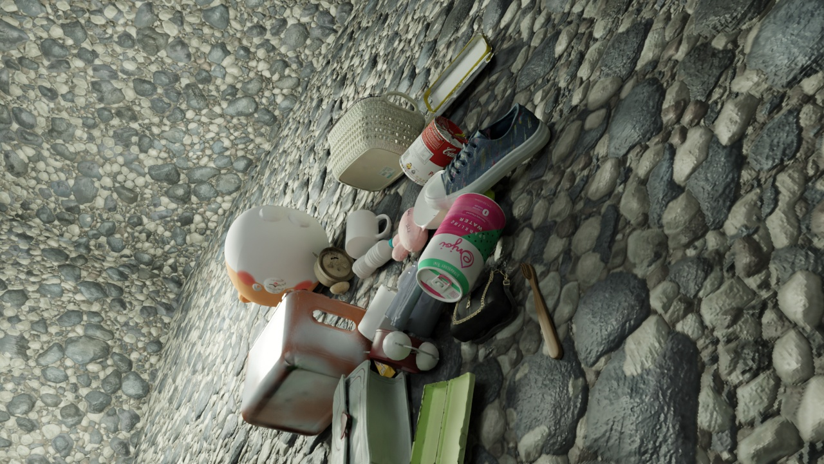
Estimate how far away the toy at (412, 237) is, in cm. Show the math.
Endpoints: (413, 207), (393, 258)
True size ≈ 10.9 cm
Size in the image = sqrt((413 - 393)^2 + (258 - 207)^2) = 55 px
Focal length ≈ 590 px
Depth = focal length * true size / size in the image = 590 * 10.9 / 55 = 116.9 cm
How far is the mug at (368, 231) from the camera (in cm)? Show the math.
Endpoints: (358, 209), (358, 258)
True size ≈ 11.0 cm
Size in the image = 258 - 209 = 49 px
Depth = focal length * true size / size in the image = 590 * 11.0 / 49 = 132.4 cm
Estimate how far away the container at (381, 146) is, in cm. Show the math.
Endpoints: (376, 96), (376, 191)
True size ≈ 22.1 cm
Size in the image = 191 - 96 = 95 px
Depth = focal length * true size / size in the image = 590 * 22.1 / 95 = 137.3 cm
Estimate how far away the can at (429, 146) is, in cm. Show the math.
Endpoints: (455, 124), (409, 178)
True size ≈ 14.4 cm
Size in the image = sqrt((455 - 409)^2 + (178 - 124)^2) = 71 px
Depth = focal length * true size / size in the image = 590 * 14.4 / 71 = 119.7 cm
